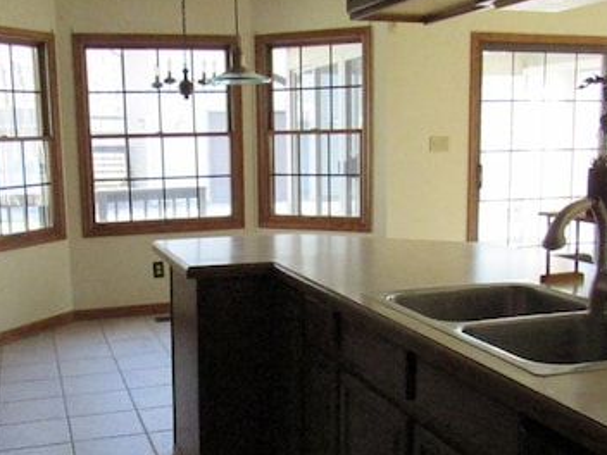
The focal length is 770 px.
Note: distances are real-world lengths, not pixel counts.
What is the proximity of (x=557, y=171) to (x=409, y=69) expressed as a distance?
5.59 feet

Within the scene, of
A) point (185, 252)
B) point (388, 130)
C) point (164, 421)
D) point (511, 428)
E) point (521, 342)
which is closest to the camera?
point (511, 428)

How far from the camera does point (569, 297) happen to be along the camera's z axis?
201 centimetres

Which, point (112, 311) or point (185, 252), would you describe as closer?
point (185, 252)

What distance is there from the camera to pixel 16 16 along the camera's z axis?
17.2 feet

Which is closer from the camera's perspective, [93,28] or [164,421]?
[164,421]

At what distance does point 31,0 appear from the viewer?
17.6ft

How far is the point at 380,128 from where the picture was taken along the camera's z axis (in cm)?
569

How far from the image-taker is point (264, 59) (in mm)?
6018

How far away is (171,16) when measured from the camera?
5844 mm

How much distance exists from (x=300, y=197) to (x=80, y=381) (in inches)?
98.2

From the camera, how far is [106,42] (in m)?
5.70

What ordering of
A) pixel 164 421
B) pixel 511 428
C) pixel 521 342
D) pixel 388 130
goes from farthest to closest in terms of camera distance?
1. pixel 388 130
2. pixel 164 421
3. pixel 521 342
4. pixel 511 428

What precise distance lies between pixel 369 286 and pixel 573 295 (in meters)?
0.55

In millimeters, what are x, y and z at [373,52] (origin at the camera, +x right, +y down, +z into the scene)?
(506, -1278, 5702)

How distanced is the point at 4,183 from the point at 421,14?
3401 mm

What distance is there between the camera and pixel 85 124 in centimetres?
569

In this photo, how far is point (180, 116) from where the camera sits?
603cm

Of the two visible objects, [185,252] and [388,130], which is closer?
[185,252]

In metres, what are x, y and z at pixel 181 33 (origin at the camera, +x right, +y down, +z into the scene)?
(-0.93, -1.47, 5.86)

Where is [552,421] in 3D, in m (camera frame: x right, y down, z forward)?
(0.41, 0.32, 1.25)

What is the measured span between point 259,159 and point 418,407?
14.8 feet

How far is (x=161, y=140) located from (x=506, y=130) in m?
2.71
